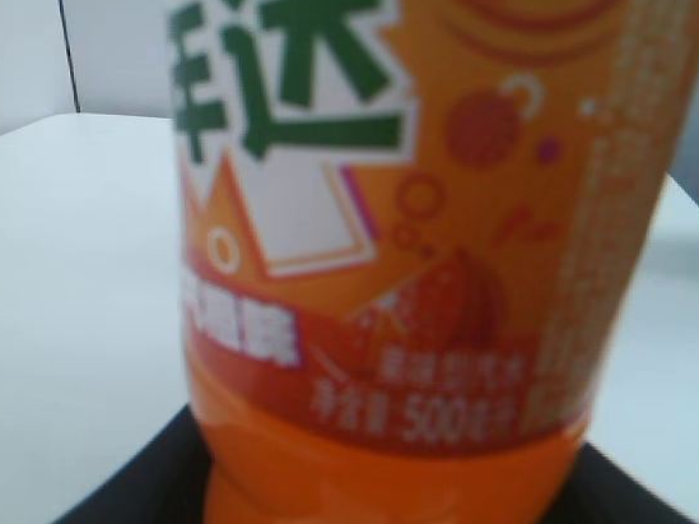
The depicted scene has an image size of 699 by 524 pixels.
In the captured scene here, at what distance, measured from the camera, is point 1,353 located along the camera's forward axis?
246 mm

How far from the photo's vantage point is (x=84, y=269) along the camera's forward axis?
0.311 metres

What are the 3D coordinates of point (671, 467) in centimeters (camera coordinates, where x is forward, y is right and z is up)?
(20.1, 10.3, -6.5)

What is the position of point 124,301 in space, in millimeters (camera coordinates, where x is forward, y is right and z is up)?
(286, -103, -18)

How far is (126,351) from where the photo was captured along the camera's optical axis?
9.94 inches

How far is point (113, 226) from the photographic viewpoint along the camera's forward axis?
0.359m

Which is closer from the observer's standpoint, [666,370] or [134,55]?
[666,370]

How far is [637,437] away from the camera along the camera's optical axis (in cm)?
21.2

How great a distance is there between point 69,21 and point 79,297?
40.5 cm

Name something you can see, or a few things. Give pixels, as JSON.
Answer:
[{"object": "label", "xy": [414, 228]}]

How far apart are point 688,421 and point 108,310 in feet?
0.774

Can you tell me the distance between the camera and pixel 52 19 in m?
0.571

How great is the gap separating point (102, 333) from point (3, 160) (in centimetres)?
24.3

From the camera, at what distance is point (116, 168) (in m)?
0.442

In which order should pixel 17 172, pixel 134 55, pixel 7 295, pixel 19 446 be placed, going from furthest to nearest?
1. pixel 134 55
2. pixel 17 172
3. pixel 7 295
4. pixel 19 446

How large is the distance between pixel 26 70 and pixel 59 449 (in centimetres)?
46.1

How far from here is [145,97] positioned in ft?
2.027

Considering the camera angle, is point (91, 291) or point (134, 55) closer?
point (91, 291)
